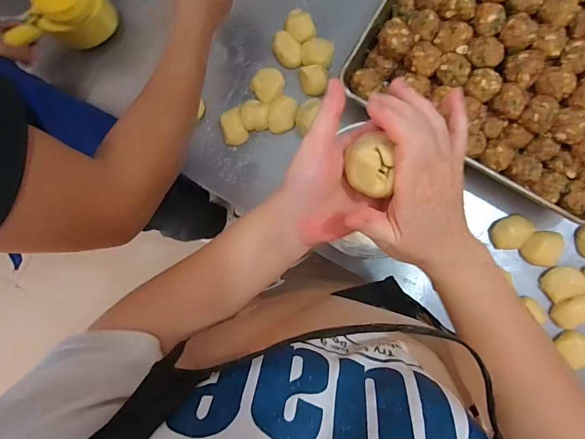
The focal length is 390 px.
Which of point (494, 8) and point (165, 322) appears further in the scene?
point (494, 8)

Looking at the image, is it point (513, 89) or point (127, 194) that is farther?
point (513, 89)

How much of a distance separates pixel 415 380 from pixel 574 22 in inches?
21.32

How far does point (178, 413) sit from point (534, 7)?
2.080ft

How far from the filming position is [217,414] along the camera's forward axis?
22.2cm

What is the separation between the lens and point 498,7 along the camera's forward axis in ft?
1.71

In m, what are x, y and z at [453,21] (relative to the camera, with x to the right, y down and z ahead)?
(0.219, -0.269, 0.529)

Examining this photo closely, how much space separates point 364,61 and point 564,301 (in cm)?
45.2

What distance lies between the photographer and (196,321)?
13.14 inches

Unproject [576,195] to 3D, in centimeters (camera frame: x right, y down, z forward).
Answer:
(38.1, -3.3, 52.2)

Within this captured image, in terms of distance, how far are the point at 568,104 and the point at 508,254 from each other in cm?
22.1

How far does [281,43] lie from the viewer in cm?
60.9

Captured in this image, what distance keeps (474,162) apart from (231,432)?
1.538 ft

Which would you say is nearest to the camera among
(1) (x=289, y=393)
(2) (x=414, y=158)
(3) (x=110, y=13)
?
(1) (x=289, y=393)

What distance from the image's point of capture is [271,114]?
0.61 metres

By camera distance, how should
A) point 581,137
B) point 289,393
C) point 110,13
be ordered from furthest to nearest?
point 110,13
point 581,137
point 289,393

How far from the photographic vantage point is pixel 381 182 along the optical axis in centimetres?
30.8

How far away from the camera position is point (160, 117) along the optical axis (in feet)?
1.27

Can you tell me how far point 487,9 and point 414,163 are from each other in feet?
1.24

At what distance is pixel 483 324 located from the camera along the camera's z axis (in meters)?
0.33

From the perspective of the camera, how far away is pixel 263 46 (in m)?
0.65

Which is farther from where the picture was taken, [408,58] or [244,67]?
[244,67]

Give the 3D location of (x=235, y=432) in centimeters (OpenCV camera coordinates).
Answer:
(-3.0, 11.4, 21.1)
